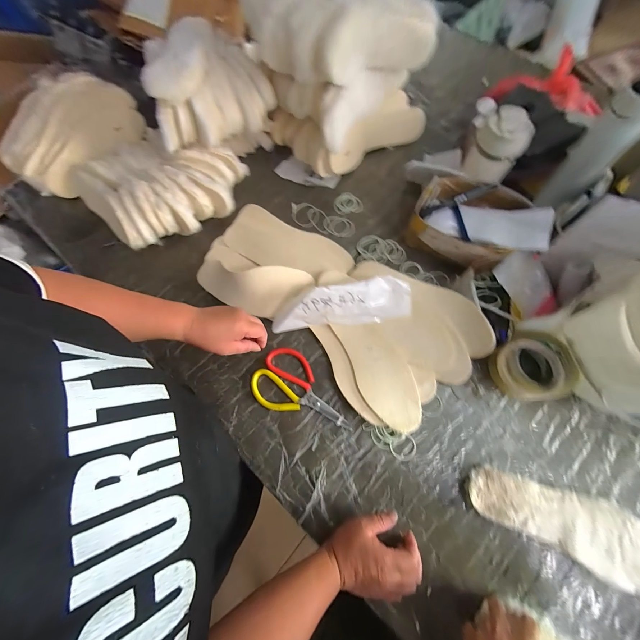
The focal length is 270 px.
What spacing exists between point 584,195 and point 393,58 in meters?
0.423

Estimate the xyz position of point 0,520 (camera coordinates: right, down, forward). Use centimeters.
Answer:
(-16.0, 10.0, 13.5)

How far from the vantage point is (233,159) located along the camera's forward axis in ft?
1.854

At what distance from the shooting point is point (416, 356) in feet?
1.573

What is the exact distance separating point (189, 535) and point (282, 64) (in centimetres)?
69.9

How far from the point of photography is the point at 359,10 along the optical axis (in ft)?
1.388

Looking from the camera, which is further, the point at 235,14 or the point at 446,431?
the point at 235,14

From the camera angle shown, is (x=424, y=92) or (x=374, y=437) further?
(x=424, y=92)

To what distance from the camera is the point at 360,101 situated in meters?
0.556

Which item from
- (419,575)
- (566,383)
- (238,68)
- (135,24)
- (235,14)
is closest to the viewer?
(419,575)

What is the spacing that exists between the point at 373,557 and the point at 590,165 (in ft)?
2.322

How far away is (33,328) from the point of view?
0.644 feet

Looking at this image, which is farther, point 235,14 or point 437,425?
point 235,14

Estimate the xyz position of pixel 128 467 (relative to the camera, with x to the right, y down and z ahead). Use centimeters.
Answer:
(-13.8, 10.7, 19.5)

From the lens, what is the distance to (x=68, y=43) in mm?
747

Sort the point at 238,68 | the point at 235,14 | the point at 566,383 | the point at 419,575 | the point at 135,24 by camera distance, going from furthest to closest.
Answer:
the point at 235,14 → the point at 135,24 → the point at 238,68 → the point at 566,383 → the point at 419,575

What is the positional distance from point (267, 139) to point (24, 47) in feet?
3.554

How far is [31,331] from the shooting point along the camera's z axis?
7.65 inches

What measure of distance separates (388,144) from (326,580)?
0.842m

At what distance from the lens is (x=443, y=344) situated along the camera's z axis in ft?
1.547

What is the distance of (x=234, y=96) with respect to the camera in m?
0.535

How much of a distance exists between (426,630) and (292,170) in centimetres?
87.8

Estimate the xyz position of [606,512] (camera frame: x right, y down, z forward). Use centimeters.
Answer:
(41.6, 27.9, 39.2)
